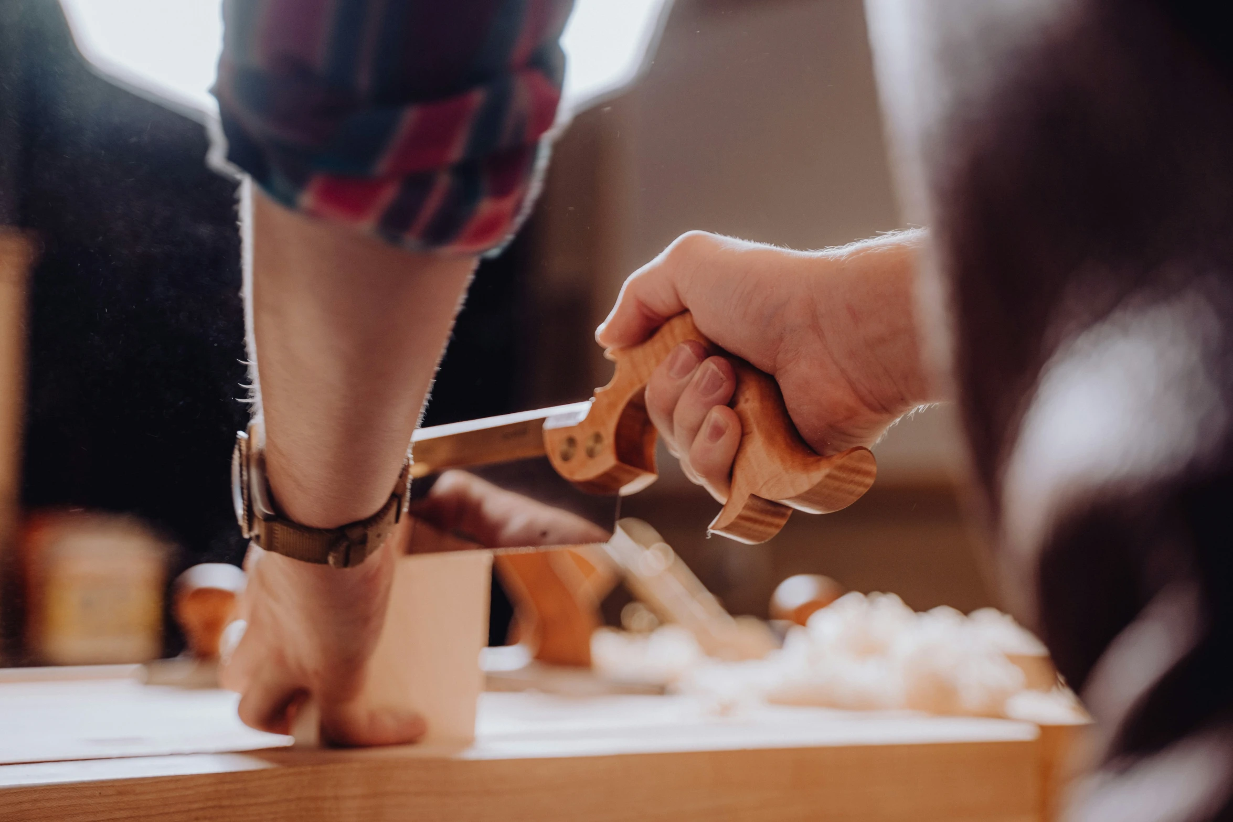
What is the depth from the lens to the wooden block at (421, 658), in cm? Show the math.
Opposite edges: (447, 552), (427, 741)
Actual span across the view ≈ 11.0 cm
Span in pixels = √((447 - 427)² + (741 - 552)²) = 190 px
Focal length ≈ 910 px
Depth = focal length × actual span / span in pixels = 910 × 11.0 / 190 = 52.7 cm
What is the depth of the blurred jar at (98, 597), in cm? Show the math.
Opposite edges: (97, 513), (97, 663)
Actual span across the view ≈ 9.4 cm
Span in pixels = 663 - 513 = 150 px
Depth = focal length × actual span / span in pixels = 910 × 9.4 / 150 = 57.0 cm
